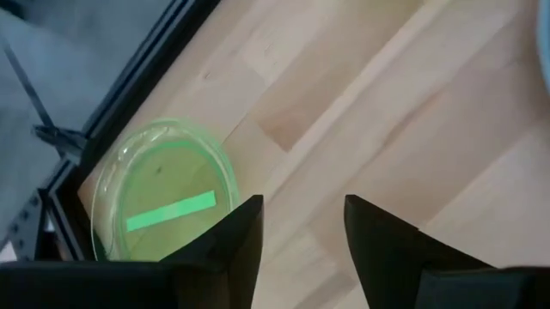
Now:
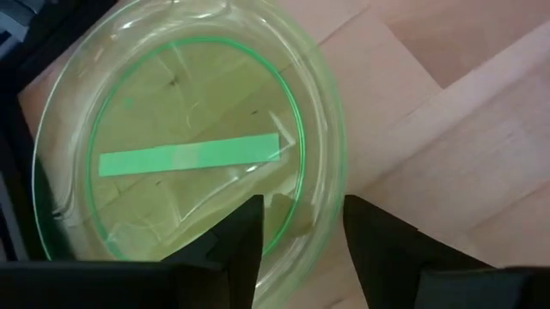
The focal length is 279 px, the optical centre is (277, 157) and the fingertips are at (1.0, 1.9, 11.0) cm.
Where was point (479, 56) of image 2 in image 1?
[300, 132]
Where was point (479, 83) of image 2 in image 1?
[302, 146]
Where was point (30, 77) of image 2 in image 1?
[82, 180]
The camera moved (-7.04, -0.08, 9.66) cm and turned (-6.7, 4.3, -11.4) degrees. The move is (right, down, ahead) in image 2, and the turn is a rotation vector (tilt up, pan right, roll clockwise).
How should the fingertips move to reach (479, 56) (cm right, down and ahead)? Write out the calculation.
Same point in image 1: (300, 132)
Lens distortion: small
With the camera's turn undone = (300, 132) rotated by (6.7, -4.3, 11.4) degrees = (287, 102)
Parallax in x = 287 - 479 = -192 px
Pixels from centre = 287 - 277 = 10 px
Depth = (focal length * move right - pixels from centre * move ahead) / parallax = (279 * (-7.04) - 10 * 9.66) / (-192) = (-1964.16 - 96.6) / (-192) = -2060.76 / (-192) = 10.7 cm
Right of the camera = (x - centre x) * depth / focal length = (479 - 277) * 10.7 / 279 = 7.7 cm
Down from the camera = (y - centre y) * depth / focal length = (56 - 157) * 10.7 / 279 = -3.9 cm
Offset = (right, down, depth) - fingertips = (7.7, -3.9, 10.7) - (1.0, 1.9, 11.0) = (6.7, -5.8, -0.3) cm
Would the fingertips close on that exact spot? no
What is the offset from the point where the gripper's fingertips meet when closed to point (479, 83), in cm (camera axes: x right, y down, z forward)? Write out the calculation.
Same point in image 1: (302, 146)
Lens distortion: small
With the camera's turn undone = (302, 146) rotated by (6.7, -4.3, 11.4) degrees = (286, 116)
Parallax in x = 286 - 479 = -193 px
Pixels from centre = 286 - 277 = 9 px
Depth = (focal length * move right - pixels from centre * move ahead) / parallax = (279 * (-7.04) - 9 * 9.66) / (-193) = (-1964.16 - 86.94) / (-193) = -2051.1 / (-193) = 10.6 cm
Right of the camera = (x - centre x) * depth / focal length = (479 - 277) * 10.6 / 279 = 7.7 cm
Down from the camera = (y - centre y) * depth / focal length = (83 - 157) * 10.6 / 279 = -2.8 cm
Offset = (right, down, depth) - fingertips = (7.7, -2.8, 10.6) - (1.0, 1.9, 11.0) = (6.7, -4.7, -0.4) cm
Would the fingertips close on that exact spot? no
